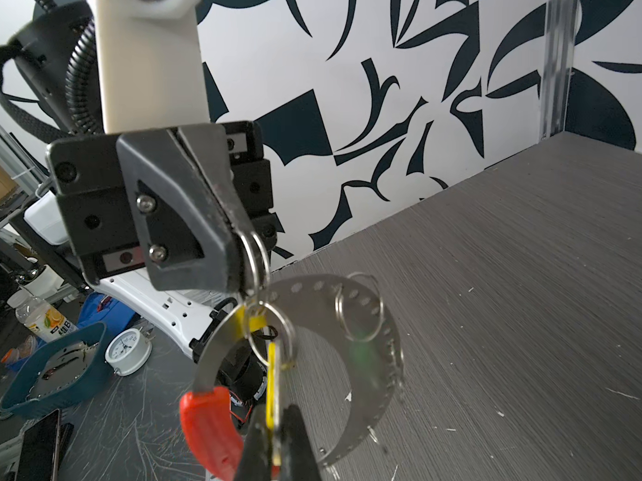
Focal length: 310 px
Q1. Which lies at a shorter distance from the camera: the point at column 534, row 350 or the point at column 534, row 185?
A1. point at column 534, row 350

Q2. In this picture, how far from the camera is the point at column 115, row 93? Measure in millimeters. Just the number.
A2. 124

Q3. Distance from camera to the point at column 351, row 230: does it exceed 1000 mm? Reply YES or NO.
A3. NO.

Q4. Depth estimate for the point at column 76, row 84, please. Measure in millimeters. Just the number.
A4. 156

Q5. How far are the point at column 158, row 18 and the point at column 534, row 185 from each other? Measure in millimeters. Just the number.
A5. 708

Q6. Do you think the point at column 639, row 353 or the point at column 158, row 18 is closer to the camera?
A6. point at column 158, row 18

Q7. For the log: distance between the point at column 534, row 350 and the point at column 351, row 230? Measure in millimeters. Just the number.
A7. 445

